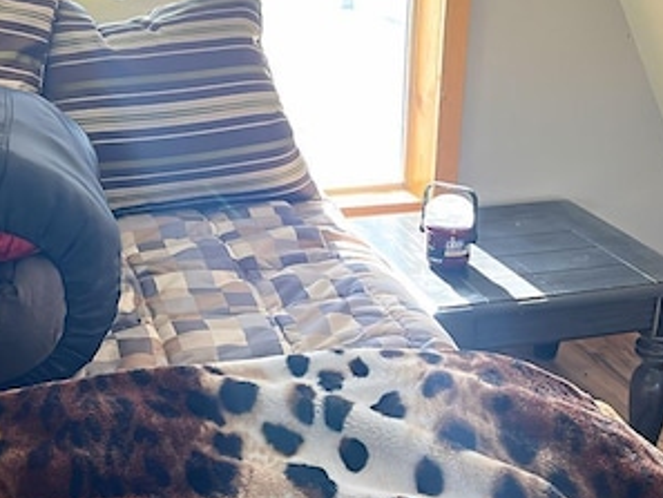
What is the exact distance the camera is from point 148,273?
1724mm

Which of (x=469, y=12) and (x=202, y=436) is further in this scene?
(x=469, y=12)

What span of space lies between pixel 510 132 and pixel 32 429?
6.30 feet

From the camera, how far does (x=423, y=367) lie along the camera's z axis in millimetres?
1200

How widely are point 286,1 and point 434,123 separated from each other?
498mm

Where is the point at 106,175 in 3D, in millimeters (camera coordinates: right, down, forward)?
(-430, -140, 1949)

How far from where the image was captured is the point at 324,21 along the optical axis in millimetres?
2690

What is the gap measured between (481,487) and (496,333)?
1.00 metres

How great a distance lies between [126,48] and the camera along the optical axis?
2.02 m

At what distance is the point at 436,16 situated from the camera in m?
2.63

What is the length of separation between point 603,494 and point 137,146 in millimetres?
1212

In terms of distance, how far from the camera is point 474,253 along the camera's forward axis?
7.41 ft

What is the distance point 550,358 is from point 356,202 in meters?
0.68

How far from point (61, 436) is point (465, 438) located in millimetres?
429

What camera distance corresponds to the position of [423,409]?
45.0 inches

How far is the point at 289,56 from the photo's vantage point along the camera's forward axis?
270cm

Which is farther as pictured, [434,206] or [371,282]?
[434,206]

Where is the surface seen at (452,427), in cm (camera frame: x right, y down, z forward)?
(13, 19, 112)

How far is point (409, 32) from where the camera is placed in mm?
2720

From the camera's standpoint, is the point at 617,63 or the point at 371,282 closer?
the point at 371,282

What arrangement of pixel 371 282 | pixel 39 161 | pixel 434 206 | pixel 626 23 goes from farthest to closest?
pixel 626 23
pixel 434 206
pixel 371 282
pixel 39 161

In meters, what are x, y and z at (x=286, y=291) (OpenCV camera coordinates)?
(-0.07, 0.07, 1.68)

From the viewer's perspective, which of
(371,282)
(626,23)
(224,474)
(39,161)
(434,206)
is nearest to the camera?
(224,474)
